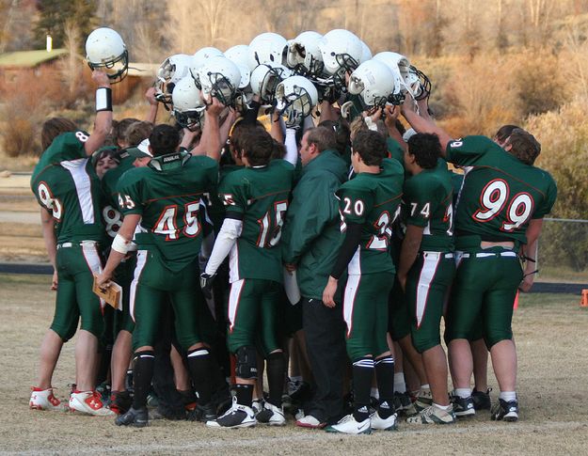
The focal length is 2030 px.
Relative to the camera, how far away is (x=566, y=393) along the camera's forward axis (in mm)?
17031

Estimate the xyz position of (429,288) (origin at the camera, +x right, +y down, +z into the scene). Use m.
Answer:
(0.95, 0.42, 14.22)

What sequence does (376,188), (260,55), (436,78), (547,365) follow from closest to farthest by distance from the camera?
(376,188) → (260,55) → (547,365) → (436,78)

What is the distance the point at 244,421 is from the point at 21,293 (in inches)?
786

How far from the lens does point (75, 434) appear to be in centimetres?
1302

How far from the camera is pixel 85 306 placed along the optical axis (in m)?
14.6

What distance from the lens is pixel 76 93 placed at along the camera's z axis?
74312 mm

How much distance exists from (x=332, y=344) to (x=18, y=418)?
2.28 m

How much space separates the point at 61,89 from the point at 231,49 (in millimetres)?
58602

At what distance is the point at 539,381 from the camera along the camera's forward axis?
60.5ft

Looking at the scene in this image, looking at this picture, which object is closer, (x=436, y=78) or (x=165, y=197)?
(x=165, y=197)

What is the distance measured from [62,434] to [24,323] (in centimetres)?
1312

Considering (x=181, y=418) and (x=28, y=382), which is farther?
(x=28, y=382)

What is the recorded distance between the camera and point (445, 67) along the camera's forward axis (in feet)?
254

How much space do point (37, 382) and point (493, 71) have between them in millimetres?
58021

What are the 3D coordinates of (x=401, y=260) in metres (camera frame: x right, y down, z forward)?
(0.76, 0.23, 14.30)

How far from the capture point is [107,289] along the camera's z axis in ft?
46.6

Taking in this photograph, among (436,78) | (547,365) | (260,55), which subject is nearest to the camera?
(260,55)

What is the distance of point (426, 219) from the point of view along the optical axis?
13.9 metres

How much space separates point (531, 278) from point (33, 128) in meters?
56.0

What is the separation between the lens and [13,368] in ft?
62.7

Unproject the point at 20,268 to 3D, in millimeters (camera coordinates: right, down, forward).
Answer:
(-5487, 811, 40594)

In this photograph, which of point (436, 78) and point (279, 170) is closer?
point (279, 170)
